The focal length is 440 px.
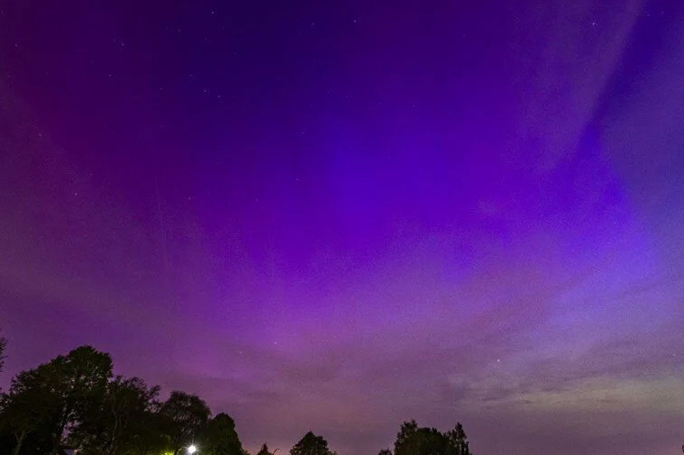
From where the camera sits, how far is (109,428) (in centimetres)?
7181

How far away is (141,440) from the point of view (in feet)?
239

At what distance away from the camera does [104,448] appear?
7443 centimetres

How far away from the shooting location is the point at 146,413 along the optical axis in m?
75.3

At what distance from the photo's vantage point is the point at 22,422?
66.0 metres

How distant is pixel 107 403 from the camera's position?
7080 centimetres

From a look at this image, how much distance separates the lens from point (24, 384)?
227 ft

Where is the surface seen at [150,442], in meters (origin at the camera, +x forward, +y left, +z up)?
(75.02, 30.46, -34.73)

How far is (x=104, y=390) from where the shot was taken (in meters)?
71.4

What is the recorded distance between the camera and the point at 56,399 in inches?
2686
